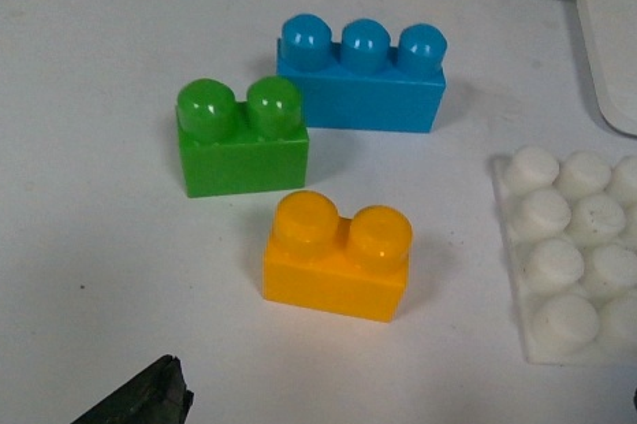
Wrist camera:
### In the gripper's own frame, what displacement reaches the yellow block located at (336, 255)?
17 mm left, 43 mm down and 130 mm forward

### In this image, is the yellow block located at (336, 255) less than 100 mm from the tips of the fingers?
no

